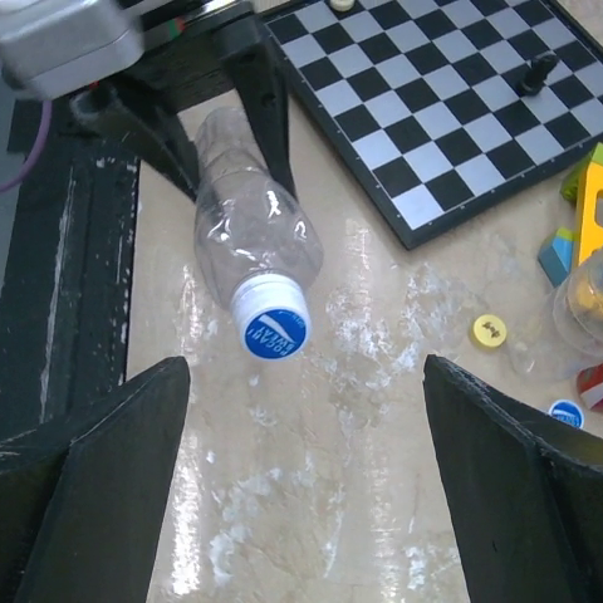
> From the viewpoint of someone standing in front of the camera but facing away from the lens, on which side, right or left, does the yellow cap at pixel x=489, y=332 sit relative to the bottle at pixel x=256, y=244?
Right
> After rotating this photo by 360 degrees, is the yellow cap at pixel x=489, y=332 to the right or left of the bottle at pixel x=256, y=244?
Right
> To drag the chessboard at pixel x=407, y=82 away from the centre of the photo, which way should it be pulled, right or left?
Right
> Comparing closeness to the camera, which of these claims is accurate: the yellow cap at pixel x=489, y=332 is nearer or the bottle at pixel x=256, y=244 is nearer?
The bottle is nearer
> Of the statements the white cap at pixel x=268, y=307 is nearer or the yellow cap at pixel x=489, y=332 is nearer, regarding closeness to the lens, which one holds?
The white cap is nearer
